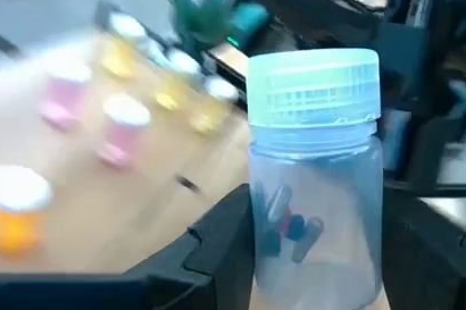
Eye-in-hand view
how wide would u say the white cap at column 313, row 86 is Answer: 18 mm
Give me the longest visible dimension of the white cap at column 313, row 86. Answer: 33 mm
